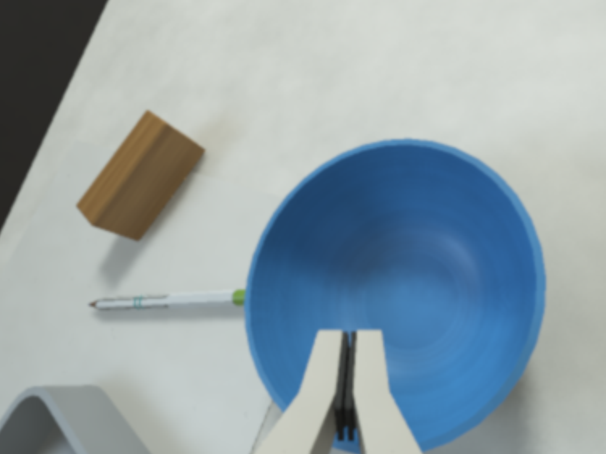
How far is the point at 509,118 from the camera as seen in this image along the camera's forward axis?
0.654ft

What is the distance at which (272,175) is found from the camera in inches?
10.92

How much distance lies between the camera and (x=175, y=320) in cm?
27.7

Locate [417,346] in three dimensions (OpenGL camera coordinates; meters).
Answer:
(0.056, -0.058, -0.182)

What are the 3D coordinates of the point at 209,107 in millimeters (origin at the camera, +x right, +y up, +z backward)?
(-70, 94, -338)

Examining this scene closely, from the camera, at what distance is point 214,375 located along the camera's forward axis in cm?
24.5

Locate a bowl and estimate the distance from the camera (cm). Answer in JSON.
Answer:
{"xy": [403, 277], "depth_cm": 19.7}

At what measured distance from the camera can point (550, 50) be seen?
0.654 feet

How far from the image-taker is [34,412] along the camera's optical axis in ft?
0.94

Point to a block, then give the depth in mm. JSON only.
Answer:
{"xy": [139, 178], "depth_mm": 298}

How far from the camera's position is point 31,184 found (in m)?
0.44

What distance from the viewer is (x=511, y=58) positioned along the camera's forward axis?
21.0cm

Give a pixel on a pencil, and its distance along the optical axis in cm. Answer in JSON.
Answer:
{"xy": [172, 301], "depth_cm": 27.1}
